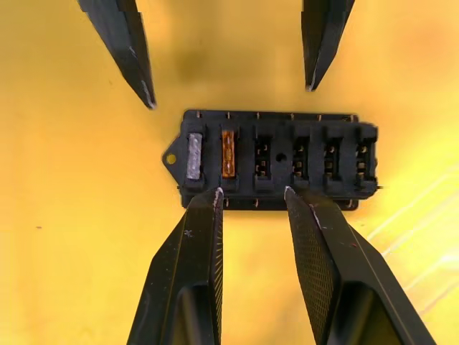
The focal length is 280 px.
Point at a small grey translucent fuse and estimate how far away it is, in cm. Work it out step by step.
Position in the image: (195, 139)
Endpoints: (192, 179), (195, 133)
Size in pixels = sqrt((195 - 192)**2 + (179 - 133)**2) = 46 px
Actual size ~ 2.2 cm
Depth = focal length * actual size / size in pixels = 280 * 2.2 / 46 = 13.4 cm
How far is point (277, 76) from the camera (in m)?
0.15
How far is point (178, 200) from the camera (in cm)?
14.8
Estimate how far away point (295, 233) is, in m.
0.09
